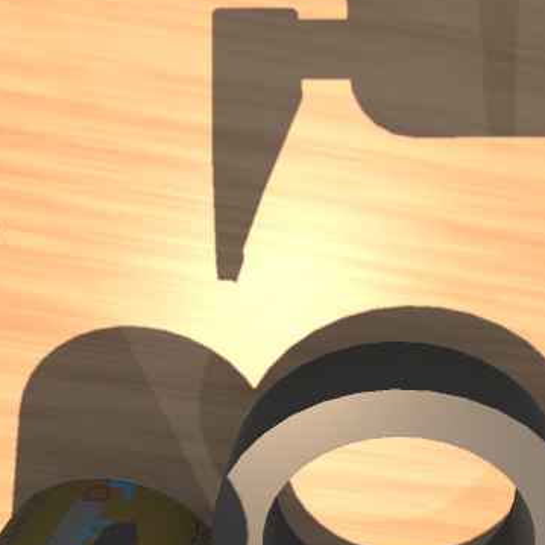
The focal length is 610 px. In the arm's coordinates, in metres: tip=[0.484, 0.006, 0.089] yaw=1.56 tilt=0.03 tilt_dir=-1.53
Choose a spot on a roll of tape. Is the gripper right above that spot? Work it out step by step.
Roll of tape: at (398, 406)
Spot straight below the gripper: (366, 415)
Error right in the image ≈ 0.008 m
Error up in the image ≈ 0.002 m
Image right, in the arm's axes = (cos(yaw), sin(yaw)) = (cos(1.56), sin(1.56)) = (0.011, 1.000)
Image up, in the arm's axes = (-sin(yaw), cos(yaw)) = (-1.000, 0.011)
Move = error right × image right + error up × image up = 0.008 × (0.011, 1.000) + 0.002 × (-1.000, 0.011) = (-0.002, 0.008) m
New position = tip + move = (0.484, 0.006) + (-0.002, 0.008) = (0.482, 0.014) m
Distance to move = √((-0.002)² + 0.008²) = 0.008 m
Lined up (within 0.02 m)? 0.008 < 0.02, so yes
